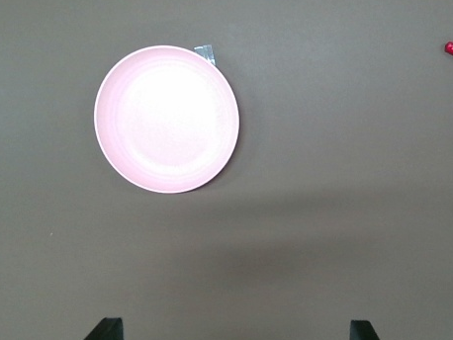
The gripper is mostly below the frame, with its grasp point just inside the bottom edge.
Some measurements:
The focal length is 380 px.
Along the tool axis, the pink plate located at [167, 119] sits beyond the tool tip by 0.380 meters.
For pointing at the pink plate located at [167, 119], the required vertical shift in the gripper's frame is up.
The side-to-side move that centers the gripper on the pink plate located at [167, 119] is 0.122 meters left.
